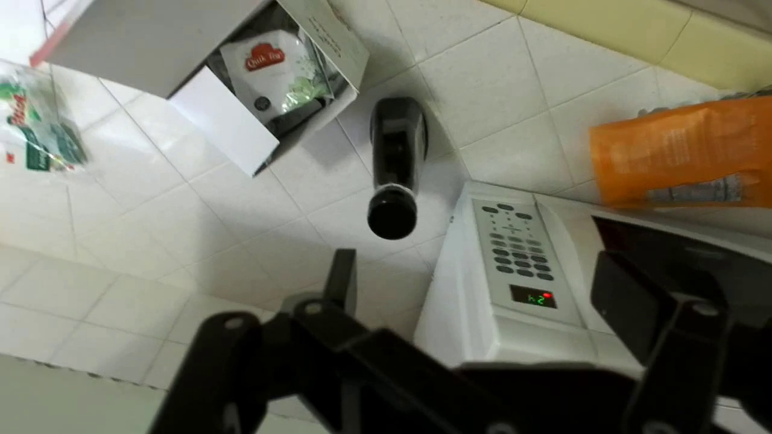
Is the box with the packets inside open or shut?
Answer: Open
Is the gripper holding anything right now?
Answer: No, the gripper does not appear to be holding anything.
Give your best guess for how wide the dark-capped bottle at (395,150) is.
Answer: 45 millimeters.
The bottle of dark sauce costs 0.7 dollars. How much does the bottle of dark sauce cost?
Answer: The bottle of dark sauce costs 0.7 dollars.
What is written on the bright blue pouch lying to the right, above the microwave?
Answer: The pouch is orange, not blue.
